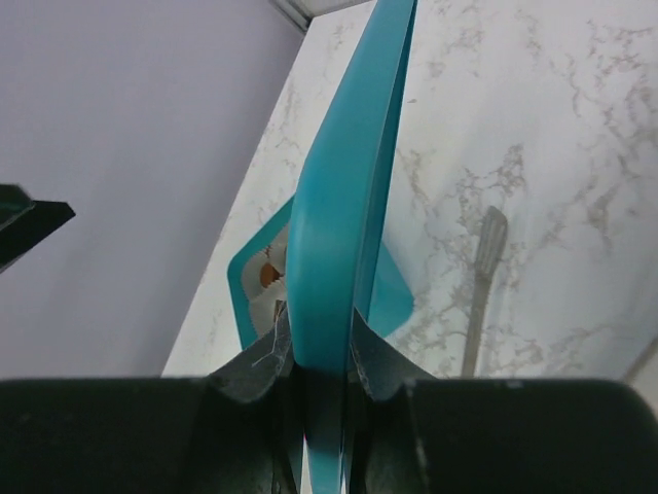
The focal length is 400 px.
### For this photo, is the point at 316,276 or the point at 464,33 closer to the camera?
The point at 316,276.

### What's the camera's distance to the point at 372,117?
3.1 inches.

### Could you estimate how far the point at 156,227 is from the camera?
26.1 inches.

